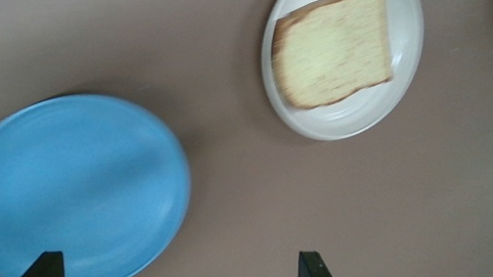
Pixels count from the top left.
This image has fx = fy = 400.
### Which side of the tan bread slice @ (330, 44) do I put my fingers on to slide it farther from the gripper, left or right, in the camera view?
left

### To open up the sideways distance to the tan bread slice @ (330, 44), should the arm shift right or left as seen by the wrist camera?
left

